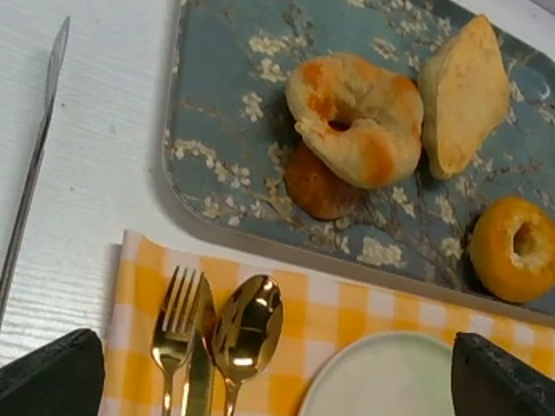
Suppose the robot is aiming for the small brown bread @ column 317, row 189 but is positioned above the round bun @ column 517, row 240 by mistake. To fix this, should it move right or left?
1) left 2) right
1)
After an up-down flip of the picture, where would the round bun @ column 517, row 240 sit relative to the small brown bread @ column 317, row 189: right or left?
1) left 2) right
2)
